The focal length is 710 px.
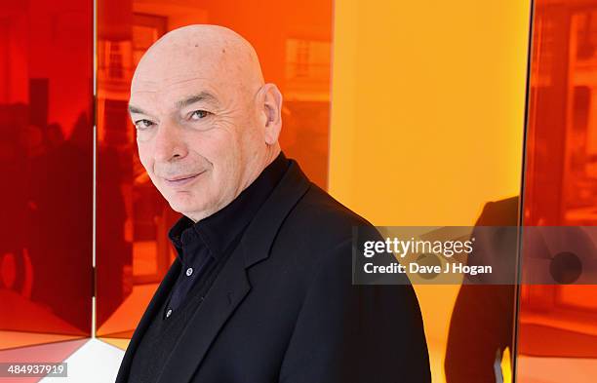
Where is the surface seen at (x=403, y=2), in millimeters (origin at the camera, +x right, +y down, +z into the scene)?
(345, -623, 2332)

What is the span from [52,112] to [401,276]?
1.85 meters

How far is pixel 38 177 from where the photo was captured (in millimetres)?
2637

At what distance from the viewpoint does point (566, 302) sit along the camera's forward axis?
229 cm

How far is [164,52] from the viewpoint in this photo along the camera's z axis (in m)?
1.25

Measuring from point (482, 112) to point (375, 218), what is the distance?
0.50 metres

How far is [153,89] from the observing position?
1.25 meters

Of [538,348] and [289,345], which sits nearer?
[289,345]

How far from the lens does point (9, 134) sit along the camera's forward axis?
258 centimetres

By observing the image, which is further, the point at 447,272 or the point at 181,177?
the point at 447,272

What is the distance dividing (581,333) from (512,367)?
262 mm

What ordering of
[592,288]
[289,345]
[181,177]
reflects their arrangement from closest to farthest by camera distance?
[289,345]
[181,177]
[592,288]

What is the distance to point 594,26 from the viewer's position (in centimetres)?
220

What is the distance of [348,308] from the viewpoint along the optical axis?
1064mm

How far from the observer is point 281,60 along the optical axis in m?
2.38

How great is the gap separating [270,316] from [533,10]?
1.62 m

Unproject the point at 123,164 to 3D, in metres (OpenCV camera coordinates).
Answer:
(-0.66, -0.10, 2.67)

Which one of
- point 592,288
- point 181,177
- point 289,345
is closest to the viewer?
point 289,345

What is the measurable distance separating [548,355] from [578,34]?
1043mm

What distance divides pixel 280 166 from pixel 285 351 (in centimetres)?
36

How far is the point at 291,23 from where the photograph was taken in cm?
237

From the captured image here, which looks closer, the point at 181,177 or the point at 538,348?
the point at 181,177

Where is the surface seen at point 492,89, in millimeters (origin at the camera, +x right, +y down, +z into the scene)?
(638, -337, 2332)
